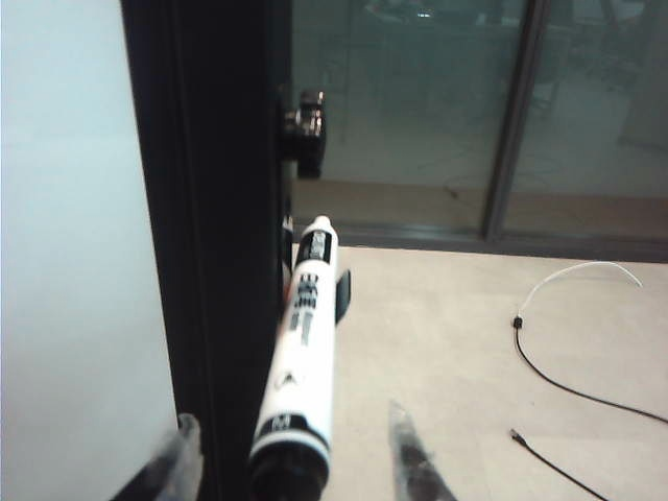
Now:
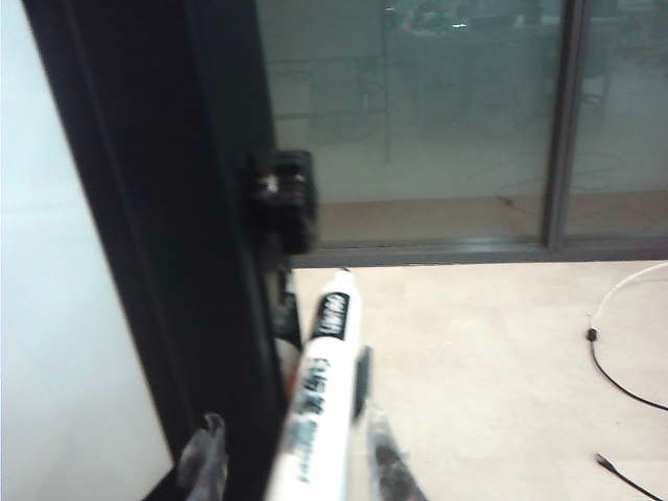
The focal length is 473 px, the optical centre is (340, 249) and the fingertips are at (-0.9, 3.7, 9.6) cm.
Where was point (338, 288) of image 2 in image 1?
[321, 228]
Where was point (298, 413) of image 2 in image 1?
[296, 306]
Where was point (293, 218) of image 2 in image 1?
[314, 147]
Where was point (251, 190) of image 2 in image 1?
[280, 123]
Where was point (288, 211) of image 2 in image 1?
[310, 141]
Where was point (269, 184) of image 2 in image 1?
[297, 117]
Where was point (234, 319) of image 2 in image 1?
[257, 225]
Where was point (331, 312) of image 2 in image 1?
[318, 243]
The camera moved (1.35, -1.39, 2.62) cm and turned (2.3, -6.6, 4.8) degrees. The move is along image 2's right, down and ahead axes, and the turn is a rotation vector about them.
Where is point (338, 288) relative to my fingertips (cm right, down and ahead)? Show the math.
Same point in image 1: (321, 228)
Lens distortion: small
Without the rotation = (321, 228) rotated by (-2.3, 6.6, -4.8) degrees = (375, 246)
Parallax in y = 246 - 288 = -42 px
Pixels from centre = 246 - 249 = -3 px
Depth = (focal length * move down - pixels from centre * move ahead) / parallax = (473 * (-1.39) - (-3) * 2.62) / (-42) = (-657.47 - (-7.86)) / (-42) = -649.61 / (-42) = 15.5 cm
Right of the camera = (x - centre x) * depth / focal length = (338 - 340) * 15.5 / 473 = -0.1 cm
Down from the camera = (y - centre y) * depth / focal length = (288 - 249) * 15.5 / 473 = 1.3 cm
From the fingertips = (right, down, depth) - fingertips = (-0.1, 1.3, 15.5) - (-0.9, 3.7, 9.6) = (0.8, -2.4, 5.9) cm
Between the fingers? no
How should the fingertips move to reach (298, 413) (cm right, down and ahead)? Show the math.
Same point in image 1: (296, 306)
Lens distortion: small
Without the rotation = (296, 306) rotated by (-2.3, 6.6, -4.8) degrees = (356, 326)
Parallax in y = 326 - 413 = -87 px
Pixels from centre = 326 - 249 = 77 px
Depth = (focal length * move down - pixels from centre * move ahead) / parallax = (473 * (-1.39) - 77 * 2.62) / (-87) = (-657.47 - 201.74) / (-87) = -859.21 / (-87) = 9.9 cm
Right of the camera = (x - centre x) * depth / focal length = (298 - 340) * 9.9 / 473 = -0.9 cm
Down from the camera = (y - centre y) * depth / focal length = (413 - 249) * 9.9 / 473 = 3.4 cm
From the fingertips = (right, down, depth) - fingertips = (-0.9, 3.4, 9.9) - (-0.9, 3.7, 9.6) = (0.0, -0.3, 0.3) cm
Between the fingers? yes
